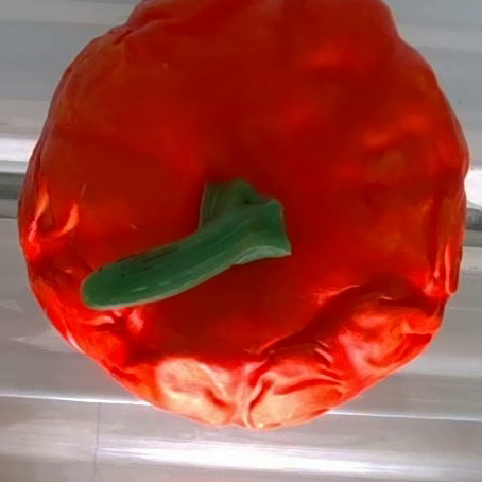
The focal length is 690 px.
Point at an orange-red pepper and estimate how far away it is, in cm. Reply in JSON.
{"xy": [243, 195], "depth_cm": 9.9}
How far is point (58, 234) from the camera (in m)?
0.109
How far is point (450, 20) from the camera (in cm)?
16.7
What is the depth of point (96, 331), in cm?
11.1
